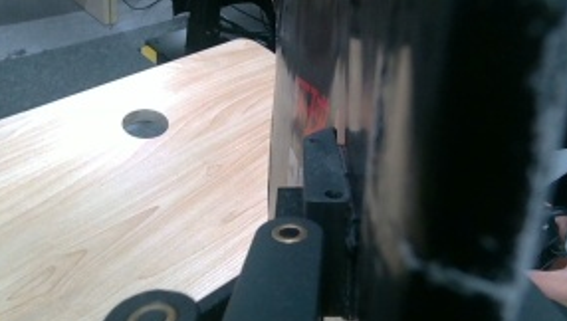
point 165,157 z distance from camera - 0.46 m
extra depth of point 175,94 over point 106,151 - 0.09 m
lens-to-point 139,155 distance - 0.46 m
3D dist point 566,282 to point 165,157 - 0.39 m
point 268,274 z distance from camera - 0.07 m
